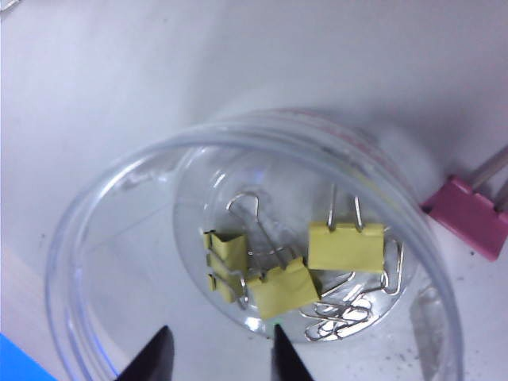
Q1. From this photo, how wide is the yellow clip at <288, 289> in cm?
A1. 1.7 cm

Q2. Please tell me how long the yellow clip at <288, 289> is.
A) 1.1 cm B) 0.5 cm C) 2.5 cm
A2. C

Q3. Length of the straight line joining the pink binder clip at <477, 218> and the yellow clip at <288, 289>?
A) 7.0 cm B) 9.9 cm
A3. A

Q4. How far into the scene is the yellow clip at <288, 289>, counting from the camera?
A) 4.7 cm B) 14.1 cm C) 2.7 cm D) 8.2 cm
A4. B

Q5. How far from the camera would you say the pink binder clip at <477, 218> is?
A) 21.9 cm B) 11.8 cm
A5. B

